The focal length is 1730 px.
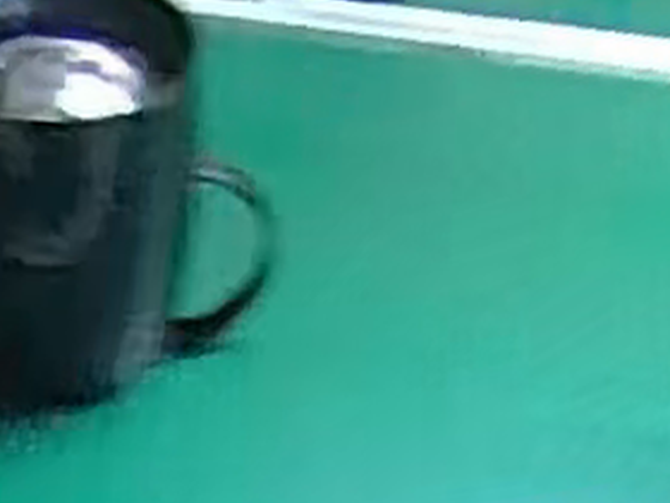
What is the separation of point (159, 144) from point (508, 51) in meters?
0.37

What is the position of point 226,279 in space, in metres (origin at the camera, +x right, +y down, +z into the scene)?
(-0.054, 0.014, 0.873)

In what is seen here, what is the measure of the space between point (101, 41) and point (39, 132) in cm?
5.7

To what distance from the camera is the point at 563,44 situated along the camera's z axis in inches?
43.06

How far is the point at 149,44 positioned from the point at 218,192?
0.08 m

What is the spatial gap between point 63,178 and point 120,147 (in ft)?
0.15

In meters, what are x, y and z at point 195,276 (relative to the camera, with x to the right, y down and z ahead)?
(-0.070, 0.012, 0.871)

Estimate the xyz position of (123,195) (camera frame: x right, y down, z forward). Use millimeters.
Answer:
(-98, -26, 809)

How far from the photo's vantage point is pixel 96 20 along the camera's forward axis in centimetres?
79.6

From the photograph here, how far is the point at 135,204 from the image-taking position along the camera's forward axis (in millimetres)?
815

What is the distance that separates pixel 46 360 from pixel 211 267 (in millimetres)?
123

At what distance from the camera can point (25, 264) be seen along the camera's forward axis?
2.902 feet

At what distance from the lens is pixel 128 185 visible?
2.630 feet

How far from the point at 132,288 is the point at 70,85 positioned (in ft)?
0.41

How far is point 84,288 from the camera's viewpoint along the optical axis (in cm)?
88.9

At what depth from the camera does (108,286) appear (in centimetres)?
88.4

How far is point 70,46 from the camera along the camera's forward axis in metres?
0.79

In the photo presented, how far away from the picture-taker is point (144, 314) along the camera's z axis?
892 millimetres
